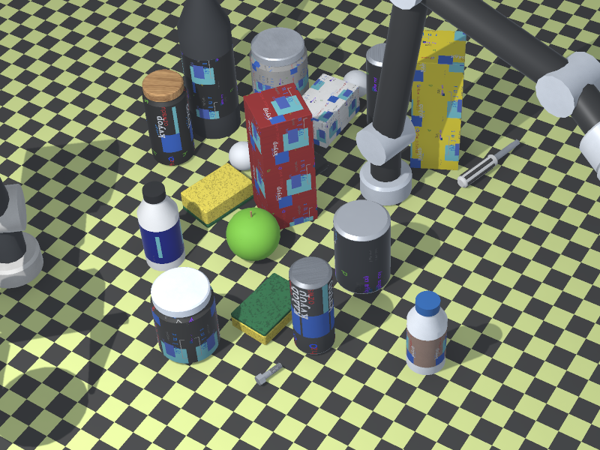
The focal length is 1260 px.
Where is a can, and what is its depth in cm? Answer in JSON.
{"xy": [362, 246], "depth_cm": 160.0}
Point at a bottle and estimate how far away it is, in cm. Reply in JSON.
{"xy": [426, 334], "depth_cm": 151.7}
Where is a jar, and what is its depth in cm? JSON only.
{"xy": [184, 315], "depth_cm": 153.6}
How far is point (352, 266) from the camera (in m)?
1.632
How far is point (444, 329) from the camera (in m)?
1.526
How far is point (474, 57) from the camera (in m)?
2.005
